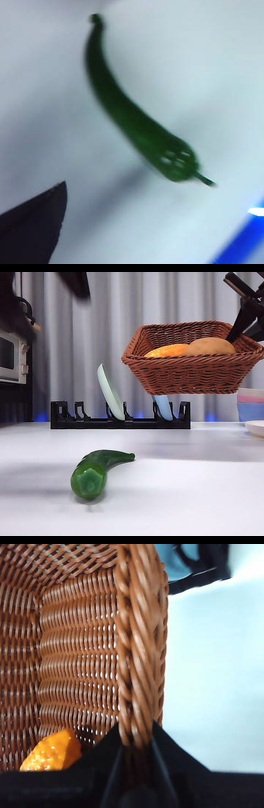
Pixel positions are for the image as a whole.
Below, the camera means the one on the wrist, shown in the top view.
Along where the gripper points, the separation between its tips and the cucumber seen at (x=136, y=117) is 11.8 cm.
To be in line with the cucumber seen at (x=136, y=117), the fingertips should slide 3.3 cm left.
